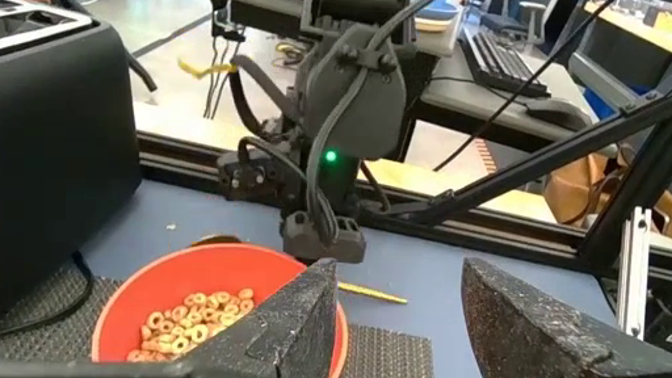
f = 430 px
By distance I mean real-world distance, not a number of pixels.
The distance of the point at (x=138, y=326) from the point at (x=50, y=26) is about 9.0 inches.
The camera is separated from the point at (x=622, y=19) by 81.1 inches.
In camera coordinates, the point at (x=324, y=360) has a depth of 3.5 inches.
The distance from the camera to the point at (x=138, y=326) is 11.0 inches.
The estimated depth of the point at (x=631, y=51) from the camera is 83.2 inches.
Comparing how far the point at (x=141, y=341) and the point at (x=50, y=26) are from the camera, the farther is the point at (x=50, y=26).
